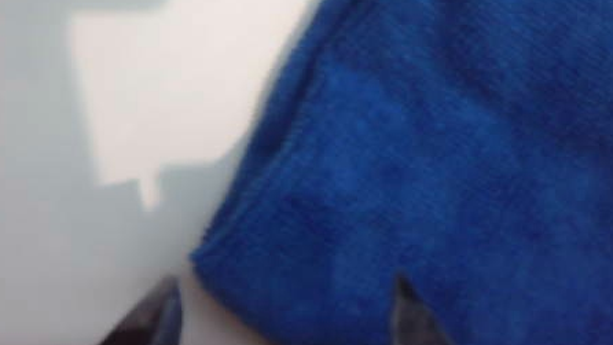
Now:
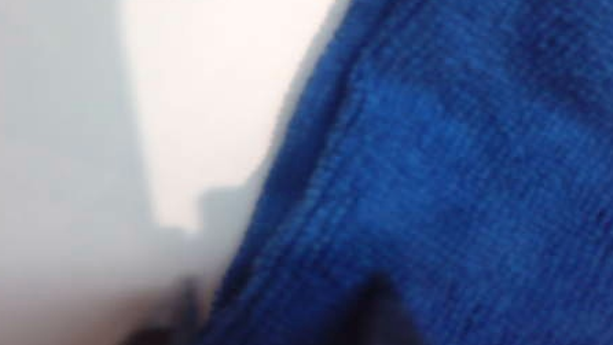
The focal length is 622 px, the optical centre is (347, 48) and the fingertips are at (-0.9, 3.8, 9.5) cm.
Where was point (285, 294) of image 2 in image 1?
[265, 216]
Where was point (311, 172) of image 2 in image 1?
[286, 131]
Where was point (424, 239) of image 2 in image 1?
[370, 187]
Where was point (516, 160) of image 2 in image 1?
[437, 132]
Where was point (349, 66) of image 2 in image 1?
[315, 56]
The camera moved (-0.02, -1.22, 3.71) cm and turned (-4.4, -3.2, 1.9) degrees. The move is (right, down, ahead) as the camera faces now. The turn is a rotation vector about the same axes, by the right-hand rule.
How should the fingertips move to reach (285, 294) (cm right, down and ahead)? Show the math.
Match in image 1: (265, 216)
Lens distortion: small
Without the rotation = (265, 216) rotated by (4.4, 3.2, -1.9) degrees = (306, 167)
Parallax in y = 167 − 294 = -127 px
Pixels from centre = 167 − 48 = 119 px
Depth = (focal length × move down − pixels from centre × move ahead) / parallax = (622 × (-1.22) − 119 × 3.71) / (-127) = (-758.84 − 441.49) / (-127) = -1200.33 / (-127) = 9.5 cm
Right of the camera = (x − centre x) × depth / focal length = (285 − 347) × 9.5 / 622 = -0.9 cm
Down from the camera = (y − centre y) × depth / focal length = (294 − 48) × 9.5 / 622 = 3.8 cm
Offset = (right, down, depth) − fingertips = (-0.9, 3.8, 9.5) − (-0.9, 3.8, 9.5) = (0.0, 0.0, 0.0) cm
Would the fingertips close on that exact spot? yes
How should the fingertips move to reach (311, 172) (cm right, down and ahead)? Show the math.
Match in image 1: (286, 131)
Lens distortion: small
Without the rotation = (286, 131) rotated by (4.4, 3.2, -1.9) degrees = (323, 84)
Parallax in y = 84 − 172 = -88 px
Pixels from centre = 84 − 48 = 36 px
Depth = (focal length × move down − pixels from centre × move ahead) / parallax = (622 × (-1.22) − 36 × 3.71) / (-88) = (-758.84 − 133.56) / (-88) = -892.4 / (-88) = 10.1 cm
Right of the camera = (x − centre x) × depth / focal length = (311 − 347) × 10.1 / 622 = -0.6 cm
Down from the camera = (y − centre y) × depth / focal length = (172 − 48) × 10.1 / 622 = 2.0 cm
Offset = (right, down, depth) − fingertips = (-0.6, 2.0, 10.1) − (-0.9, 3.8, 9.5) = (0.3, -1.8, 0.6) cm
Would the fingertips close on that exact spot? maybe
